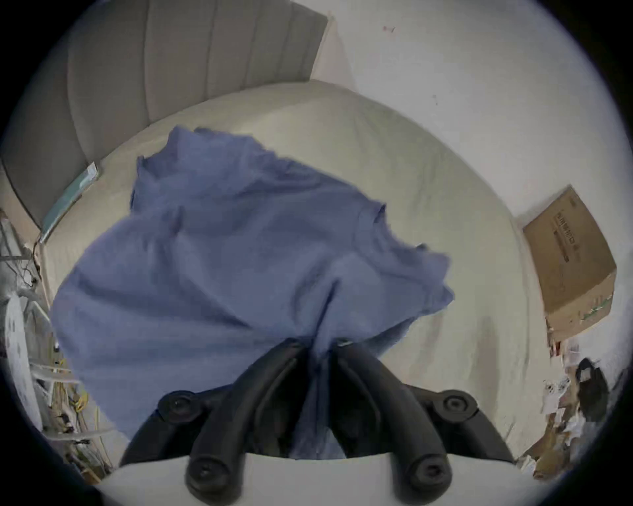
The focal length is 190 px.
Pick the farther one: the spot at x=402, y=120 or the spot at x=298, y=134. The spot at x=402, y=120 is the more distant one.
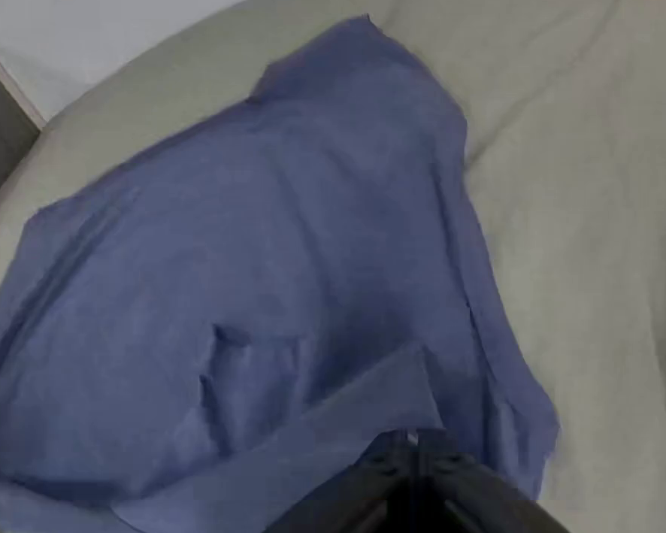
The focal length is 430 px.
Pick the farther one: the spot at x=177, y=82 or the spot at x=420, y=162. The spot at x=177, y=82 is the more distant one.
